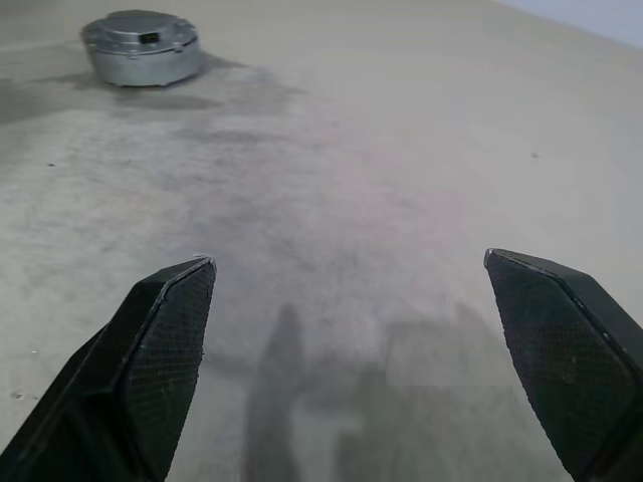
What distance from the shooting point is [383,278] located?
7.18 inches

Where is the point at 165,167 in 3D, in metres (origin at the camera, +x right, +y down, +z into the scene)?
(-0.091, -0.044, 0.238)

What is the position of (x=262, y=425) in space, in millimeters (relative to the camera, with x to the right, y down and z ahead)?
(-18, 62, 132)

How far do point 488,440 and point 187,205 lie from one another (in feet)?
0.571

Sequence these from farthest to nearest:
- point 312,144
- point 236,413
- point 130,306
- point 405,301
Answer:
point 312,144 > point 405,301 > point 236,413 > point 130,306

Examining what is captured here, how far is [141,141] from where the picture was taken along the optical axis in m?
0.258

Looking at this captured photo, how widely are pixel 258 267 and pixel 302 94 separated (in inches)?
7.53

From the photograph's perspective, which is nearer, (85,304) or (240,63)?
(85,304)

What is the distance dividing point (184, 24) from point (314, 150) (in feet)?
0.519

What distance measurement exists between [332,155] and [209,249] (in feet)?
0.358

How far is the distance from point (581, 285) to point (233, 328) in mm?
121

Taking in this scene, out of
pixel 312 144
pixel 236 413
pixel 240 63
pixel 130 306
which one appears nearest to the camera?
pixel 130 306

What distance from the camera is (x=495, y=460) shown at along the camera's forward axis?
124 millimetres

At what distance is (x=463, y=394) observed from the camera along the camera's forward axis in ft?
0.467

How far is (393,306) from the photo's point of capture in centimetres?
17.1

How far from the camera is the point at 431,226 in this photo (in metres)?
0.210

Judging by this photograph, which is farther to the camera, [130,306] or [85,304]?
[85,304]

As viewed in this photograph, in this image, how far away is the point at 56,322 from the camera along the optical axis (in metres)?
0.156

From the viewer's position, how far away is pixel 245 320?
16.1cm

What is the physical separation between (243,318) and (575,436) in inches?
4.71

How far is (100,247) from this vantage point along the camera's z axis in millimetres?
187

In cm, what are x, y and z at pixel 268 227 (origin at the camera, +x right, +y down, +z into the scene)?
(-2.4, -0.6, 20.2)

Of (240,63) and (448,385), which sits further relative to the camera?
(240,63)
